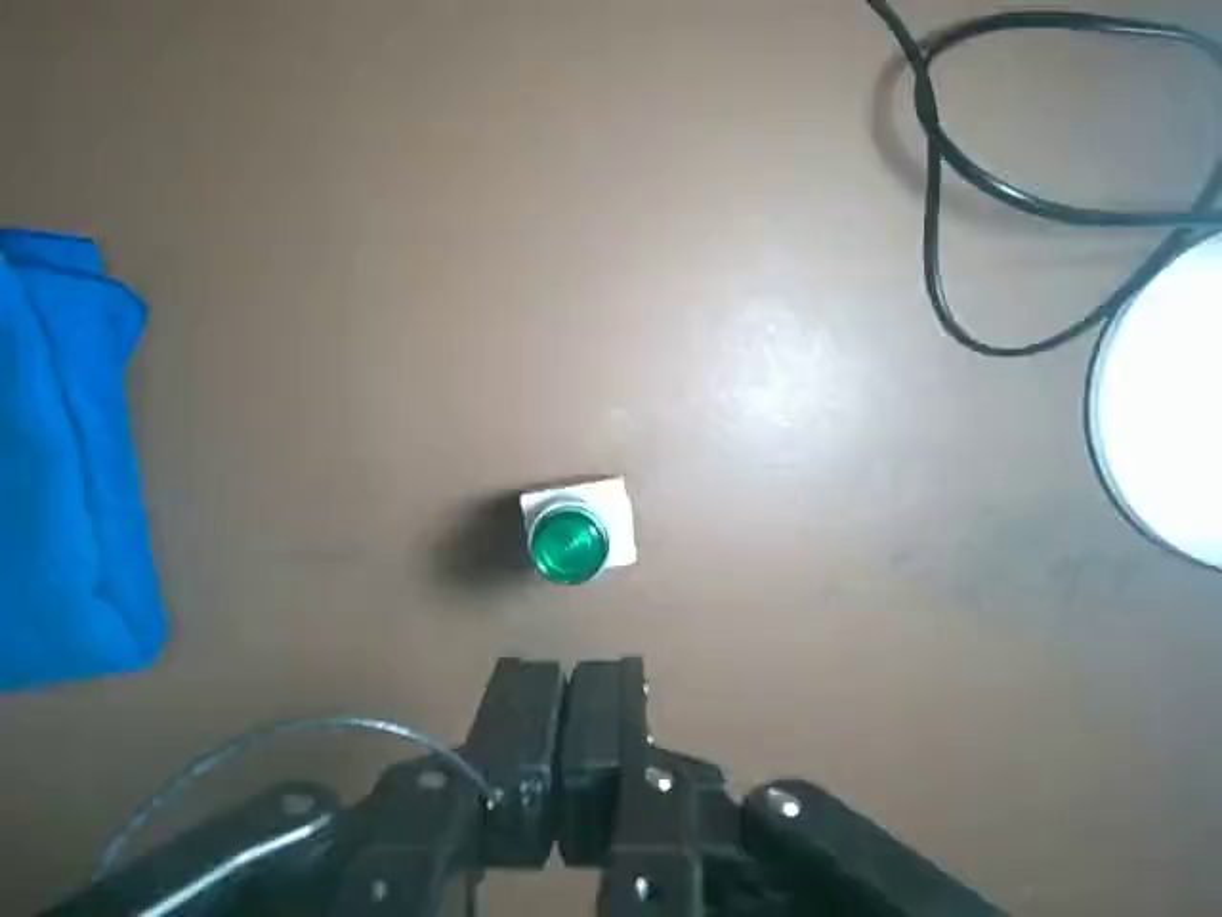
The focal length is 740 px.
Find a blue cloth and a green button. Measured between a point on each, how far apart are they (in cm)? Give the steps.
Blue cloth: at (67, 459), depth ≈ 27.8 cm
Green button: at (569, 539), depth ≈ 22.4 cm
Difference across the image ≈ 19.6 cm
Depth difference = 27.8 - 22.4 = 5.4 cm
Straight-line distance = √(difference across the image² + depth difference²) = √(19.6² + 5.4²) = 20.3 cm
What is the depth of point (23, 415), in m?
0.274
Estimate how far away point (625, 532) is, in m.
0.257
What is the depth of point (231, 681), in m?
0.313
